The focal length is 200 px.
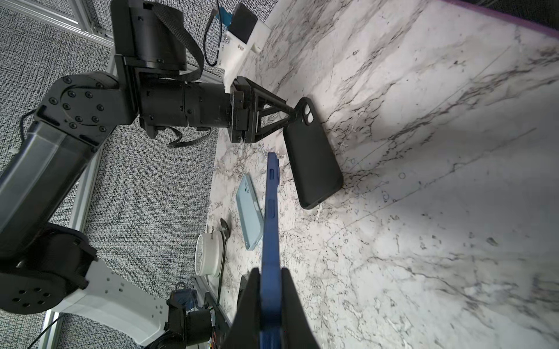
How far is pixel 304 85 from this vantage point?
1.058 feet

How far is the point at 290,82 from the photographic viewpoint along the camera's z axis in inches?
14.35

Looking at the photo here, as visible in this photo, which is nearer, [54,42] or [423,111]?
[423,111]

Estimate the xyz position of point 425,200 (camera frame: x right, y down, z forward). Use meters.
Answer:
(0.121, 0.024, 0.153)

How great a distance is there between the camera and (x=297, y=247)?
0.904 feet

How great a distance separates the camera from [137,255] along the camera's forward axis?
0.693 m

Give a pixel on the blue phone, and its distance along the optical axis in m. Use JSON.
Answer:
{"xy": [270, 208], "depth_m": 0.110}

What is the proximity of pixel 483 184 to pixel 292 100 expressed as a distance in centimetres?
27.1

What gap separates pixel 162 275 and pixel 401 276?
2.670 ft

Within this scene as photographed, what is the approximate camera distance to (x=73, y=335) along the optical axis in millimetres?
595

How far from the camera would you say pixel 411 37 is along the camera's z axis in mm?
182

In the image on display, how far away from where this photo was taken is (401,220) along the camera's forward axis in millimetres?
166

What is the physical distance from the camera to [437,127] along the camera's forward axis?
15.4cm

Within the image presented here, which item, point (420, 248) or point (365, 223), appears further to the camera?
point (365, 223)

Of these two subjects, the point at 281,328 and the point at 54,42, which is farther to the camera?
the point at 54,42

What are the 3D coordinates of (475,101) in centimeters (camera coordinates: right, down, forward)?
(14.3, -4.4, 13.7)

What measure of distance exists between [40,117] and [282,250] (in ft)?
1.056

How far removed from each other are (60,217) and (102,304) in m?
0.479
